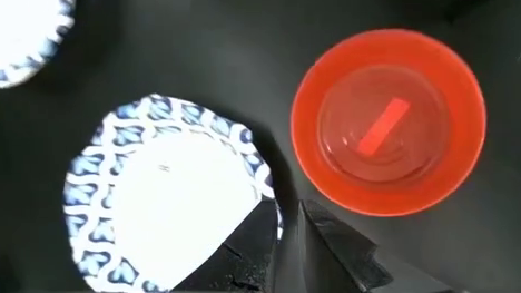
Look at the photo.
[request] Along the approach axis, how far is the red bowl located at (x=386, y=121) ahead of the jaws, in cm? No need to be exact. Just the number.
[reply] 16
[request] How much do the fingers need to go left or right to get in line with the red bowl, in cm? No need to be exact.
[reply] right by 8
